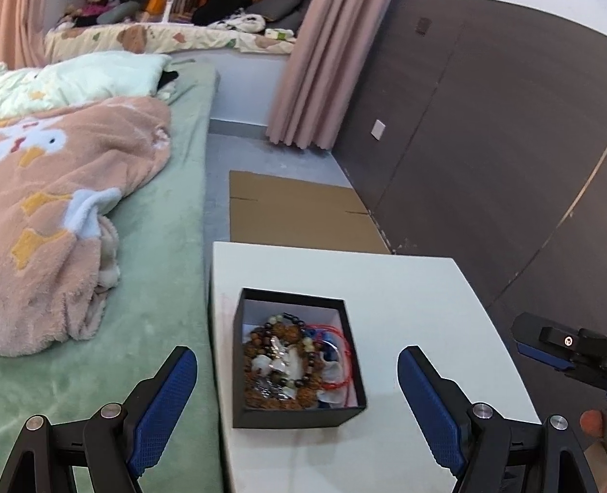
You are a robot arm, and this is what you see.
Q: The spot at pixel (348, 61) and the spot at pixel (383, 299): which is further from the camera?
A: the spot at pixel (348, 61)
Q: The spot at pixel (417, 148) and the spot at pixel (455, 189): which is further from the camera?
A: the spot at pixel (417, 148)
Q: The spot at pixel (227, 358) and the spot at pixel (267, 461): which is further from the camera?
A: the spot at pixel (227, 358)
